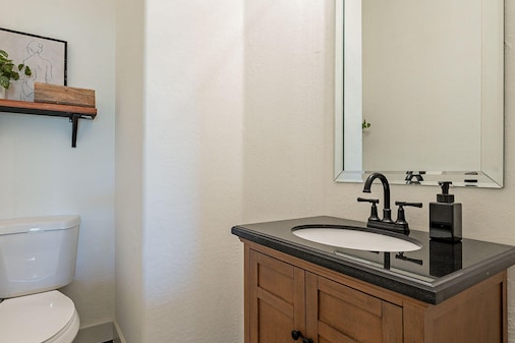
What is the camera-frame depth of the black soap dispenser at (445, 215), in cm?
79.8
